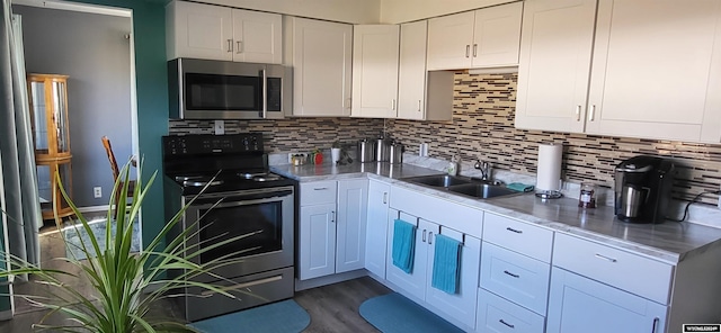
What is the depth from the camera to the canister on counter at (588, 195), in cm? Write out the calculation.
Opposite edges: (587, 182), (587, 208)
Real size across the view ≈ 14.1 cm
Apparent size = 208 − 182 = 26 px
Focal length ≈ 460 px
Distance = focal length × real size ÷ apparent size = 460 × 14.1 ÷ 26 = 249.5 cm
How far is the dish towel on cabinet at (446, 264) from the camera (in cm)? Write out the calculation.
Opposite edges: (448, 236), (444, 292)
Real size across the view ≈ 34.2 cm
Apparent size = √((448 − 444)² + (292 − 236)²) = 56 px
Distance = focal length × real size ÷ apparent size = 460 × 34.2 ÷ 56 = 280.9 cm
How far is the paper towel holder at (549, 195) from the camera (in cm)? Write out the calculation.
Opposite edges: (535, 194), (563, 194)
Real size across the view ≈ 17.0 cm
Apparent size = 563 − 535 = 28 px
Distance = focal length × real size ÷ apparent size = 460 × 17.0 ÷ 28 = 279.3 cm
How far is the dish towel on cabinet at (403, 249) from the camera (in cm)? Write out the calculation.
Opposite edges: (406, 221), (402, 270)
Real size across the view ≈ 34.0 cm
Apparent size = √((406 − 402)² + (270 − 221)²) = 49 px
Distance = focal length × real size ÷ apparent size = 460 × 34.0 ÷ 49 = 319.2 cm
